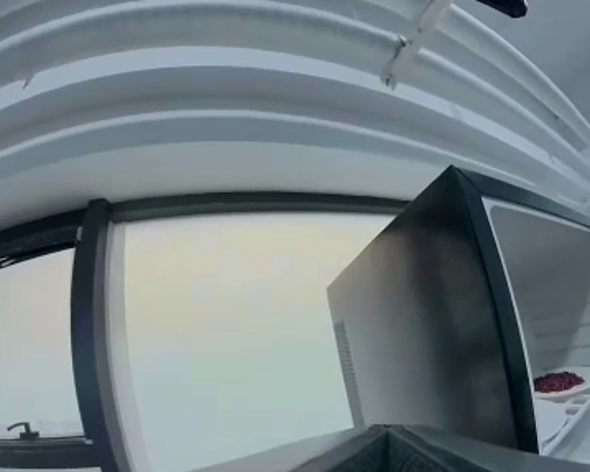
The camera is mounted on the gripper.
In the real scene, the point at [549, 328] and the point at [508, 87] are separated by 1104 millimetres, point to point.
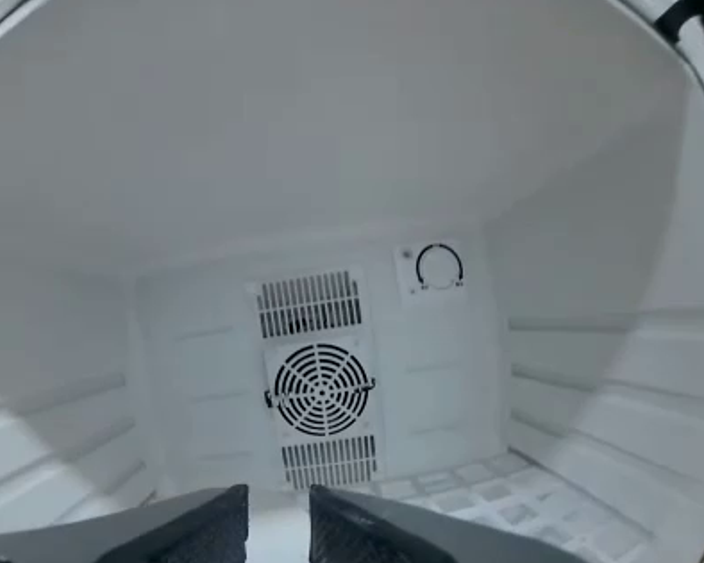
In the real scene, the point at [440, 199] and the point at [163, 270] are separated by 244 millimetres, point to point.
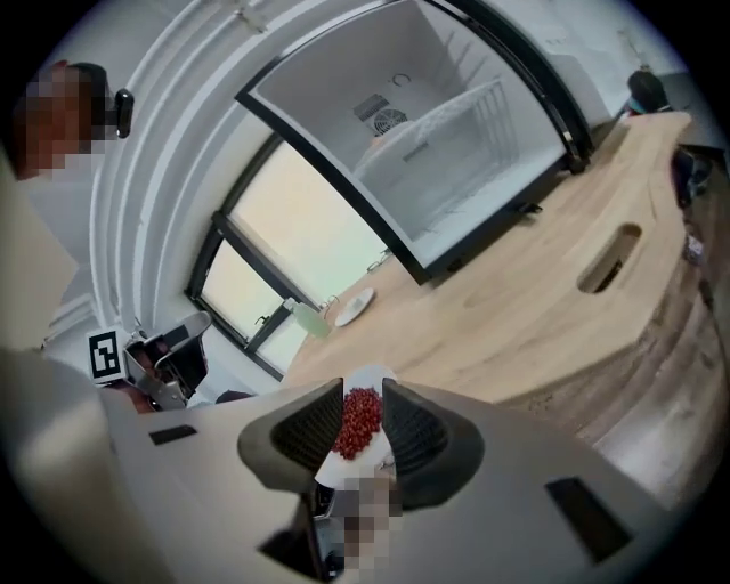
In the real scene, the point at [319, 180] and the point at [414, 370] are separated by 1124 millimetres, point to point.
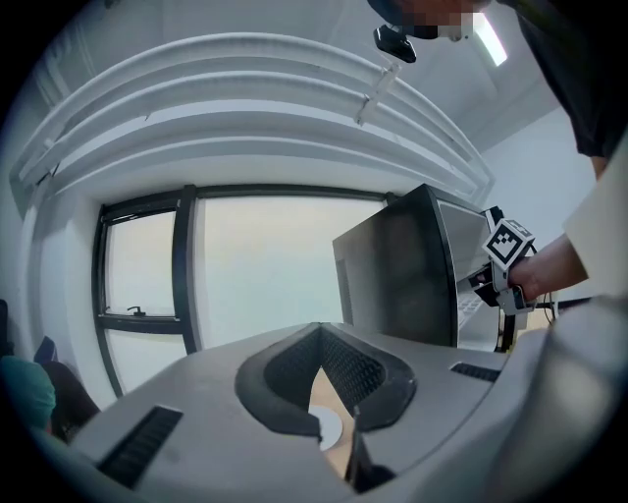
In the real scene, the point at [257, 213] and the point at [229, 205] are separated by 211 millimetres, point to point.
